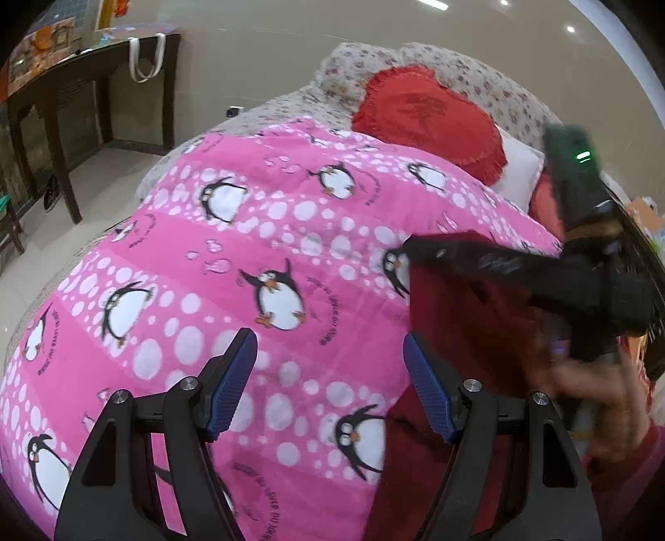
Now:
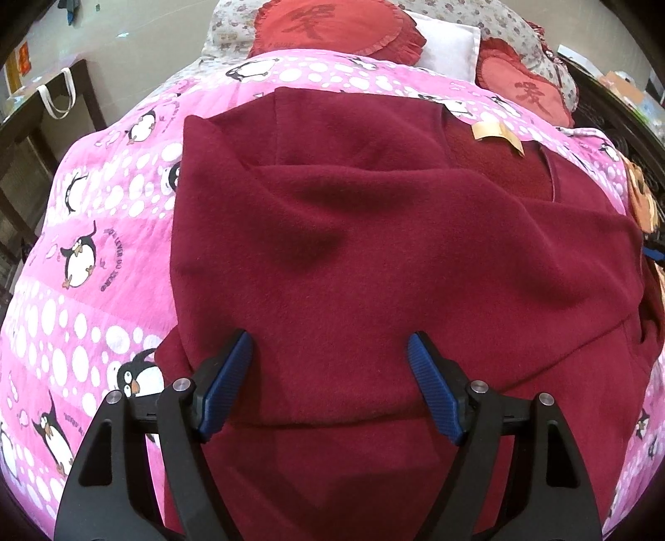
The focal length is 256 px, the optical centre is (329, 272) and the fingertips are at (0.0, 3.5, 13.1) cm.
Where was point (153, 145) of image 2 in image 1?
[356, 212]
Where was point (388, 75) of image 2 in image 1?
[504, 216]
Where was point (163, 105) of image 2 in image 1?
[356, 170]
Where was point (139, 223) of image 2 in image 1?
[354, 289]
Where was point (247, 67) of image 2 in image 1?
[424, 171]
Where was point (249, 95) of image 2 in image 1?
[439, 211]
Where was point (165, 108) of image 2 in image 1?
[362, 176]
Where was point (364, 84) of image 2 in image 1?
[499, 228]
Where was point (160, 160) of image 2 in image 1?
[372, 237]
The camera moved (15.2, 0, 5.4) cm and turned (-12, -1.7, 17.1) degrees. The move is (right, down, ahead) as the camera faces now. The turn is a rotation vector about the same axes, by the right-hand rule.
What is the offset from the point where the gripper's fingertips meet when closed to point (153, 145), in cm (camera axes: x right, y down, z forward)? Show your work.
Same point in image 1: (356, 212)
Lens distortion: too large to triangulate
Estimated depth ~ 15.3 cm
Right of the camera ~ -14.3 cm
Down from the camera ~ -10.3 cm
From the fingertips = (right, down, depth) - fingertips = (-14.3, -10.3, 15.3) - (0.0, 3.5, 13.1) = (-14.3, -13.8, 2.2) cm
Is that point where the fingertips would close? no
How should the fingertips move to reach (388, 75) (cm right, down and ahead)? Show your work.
Same point in image 1: (504, 216)
Lens distortion: too large to triangulate
Estimated depth ~ 20.8 cm
Right of the camera ~ 6.3 cm
Down from the camera ~ -20.9 cm
From the fingertips = (right, down, depth) - fingertips = (6.3, -20.9, 20.8) - (0.0, 3.5, 13.1) = (6.3, -24.4, 7.7) cm
Is that point where the fingertips would close? no
